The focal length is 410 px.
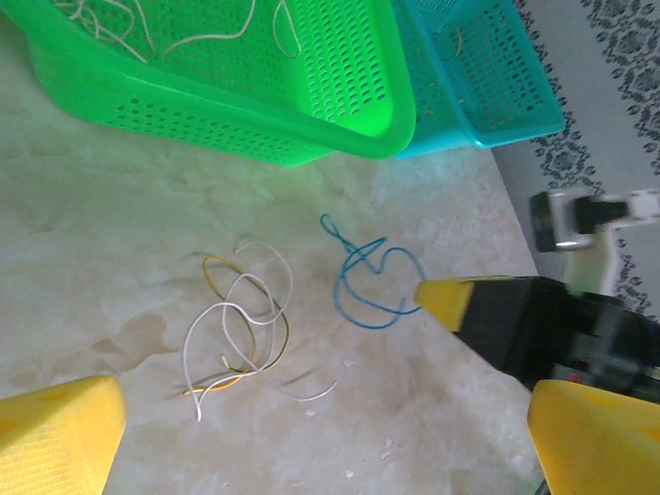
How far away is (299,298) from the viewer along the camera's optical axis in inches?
12.10

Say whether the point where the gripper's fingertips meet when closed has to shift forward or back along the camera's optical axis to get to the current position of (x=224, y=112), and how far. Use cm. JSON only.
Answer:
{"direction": "forward", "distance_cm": 10.1}

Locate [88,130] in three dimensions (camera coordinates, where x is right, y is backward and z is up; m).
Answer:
(-0.141, -0.241, 0.072)

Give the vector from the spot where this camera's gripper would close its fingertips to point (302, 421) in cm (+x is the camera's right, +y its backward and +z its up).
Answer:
(-1.5, -18.4, -8.3)

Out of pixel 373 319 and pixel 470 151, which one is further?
pixel 470 151

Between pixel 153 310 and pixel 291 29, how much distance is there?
291 millimetres

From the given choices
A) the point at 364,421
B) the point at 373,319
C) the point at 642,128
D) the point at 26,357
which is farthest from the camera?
the point at 642,128

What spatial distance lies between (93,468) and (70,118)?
0.22 metres

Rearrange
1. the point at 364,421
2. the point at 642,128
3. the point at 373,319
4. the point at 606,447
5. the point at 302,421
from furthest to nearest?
the point at 642,128, the point at 373,319, the point at 364,421, the point at 302,421, the point at 606,447

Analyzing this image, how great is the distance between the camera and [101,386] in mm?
86

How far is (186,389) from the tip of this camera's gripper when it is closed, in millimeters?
168

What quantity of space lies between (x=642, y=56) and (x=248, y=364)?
0.68 metres

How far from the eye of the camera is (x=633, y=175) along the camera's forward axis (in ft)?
1.92

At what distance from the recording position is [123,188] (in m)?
0.24

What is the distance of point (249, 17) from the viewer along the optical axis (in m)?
0.35

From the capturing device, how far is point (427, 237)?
447 mm

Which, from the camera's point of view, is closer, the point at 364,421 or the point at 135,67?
the point at 135,67

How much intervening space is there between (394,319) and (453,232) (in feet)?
0.56

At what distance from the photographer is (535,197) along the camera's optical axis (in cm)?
27.4

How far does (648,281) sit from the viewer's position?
0.59 metres

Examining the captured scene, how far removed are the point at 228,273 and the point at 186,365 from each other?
0.216 feet

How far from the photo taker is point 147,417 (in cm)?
21.7

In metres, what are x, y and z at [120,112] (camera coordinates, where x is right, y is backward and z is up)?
(-0.110, -0.219, 0.075)

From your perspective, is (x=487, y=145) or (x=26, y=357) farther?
(x=487, y=145)

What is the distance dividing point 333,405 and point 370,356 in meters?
0.06

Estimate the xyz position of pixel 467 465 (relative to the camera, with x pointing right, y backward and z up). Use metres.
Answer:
(0.136, -0.377, -0.201)

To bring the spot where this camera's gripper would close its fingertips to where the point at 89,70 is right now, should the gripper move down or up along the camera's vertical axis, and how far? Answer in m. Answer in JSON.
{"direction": "up", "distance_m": 0.105}
